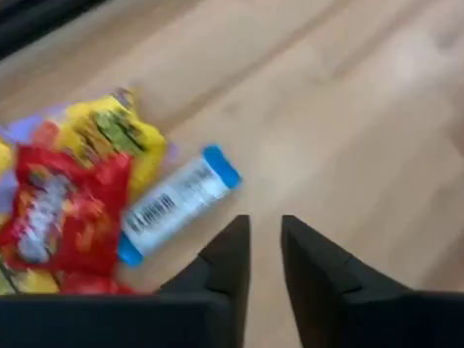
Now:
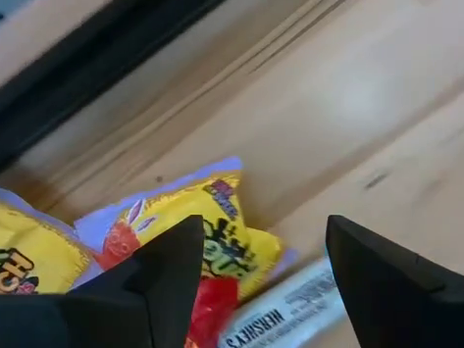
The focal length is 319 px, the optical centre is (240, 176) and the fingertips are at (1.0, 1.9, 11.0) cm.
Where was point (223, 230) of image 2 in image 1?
[123, 118]
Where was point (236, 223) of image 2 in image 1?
[132, 113]
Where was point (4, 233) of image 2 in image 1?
out of view
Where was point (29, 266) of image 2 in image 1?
out of view
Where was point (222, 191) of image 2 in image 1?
[122, 96]
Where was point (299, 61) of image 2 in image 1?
[173, 31]
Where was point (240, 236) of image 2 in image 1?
[135, 123]
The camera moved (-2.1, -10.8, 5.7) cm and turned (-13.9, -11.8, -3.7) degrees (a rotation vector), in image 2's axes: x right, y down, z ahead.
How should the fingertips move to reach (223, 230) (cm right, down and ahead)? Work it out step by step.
In image 1: (123, 118)
Lens distortion: small
Without the rotation = (123, 118) rotated by (13.9, 11.8, 3.7) degrees = (194, 32)
Parallax in y = 32 − 230 = -198 px
Pixels from centre = 32 − 176 = -144 px
Depth = (focal length × move down − pixels from centre × move ahead) / parallax = (319 × (-10.8) − (-144) × 5.7) / (-198) = (-3445.2 − (-820.8)) / (-198) = -2624.4 / (-198) = 13.3 cm
Right of the camera = (x − centre x) × depth / focal length = (223 − 240) × 13.3 / 319 = -0.7 cm
Down from the camera = (y − centre y) × depth / focal length = (230 − 176) × 13.3 / 319 = 2.3 cm
From the fingertips = (right, down, depth) − fingertips = (-0.7, 2.3, 13.3) − (1.0, 1.9, 11.0) = (-1.7, 0.4, 2.3) cm
Between the fingers? no
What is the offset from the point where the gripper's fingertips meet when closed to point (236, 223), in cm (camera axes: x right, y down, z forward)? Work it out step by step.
In image 1: (132, 113)
Lens distortion: small
Without the rotation = (132, 113) rotated by (13.9, 11.8, 3.7) degrees = (203, 27)
Parallax in y = 27 − 223 = -196 px
Pixels from centre = 27 − 176 = -149 px
Depth = (focal length × move down − pixels from centre × move ahead) / parallax = (319 × (-10.8) − (-149) × 5.7) / (-196) = (-3445.2 − (-849.3)) / (-196) = -2595.9 / (-196) = 13.2 cm
Right of the camera = (x − centre x) × depth / focal length = (236 − 240) × 13.2 / 319 = -0.2 cm
Down from the camera = (y − centre y) × depth / focal length = (223 − 176) × 13.2 / 319 = 1.9 cm
From the fingertips = (right, down, depth) − fingertips = (-0.2, 1.9, 13.2) − (1.0, 1.9, 11.0) = (-1.2, 0.0, 2.2) cm
Between the fingers? no
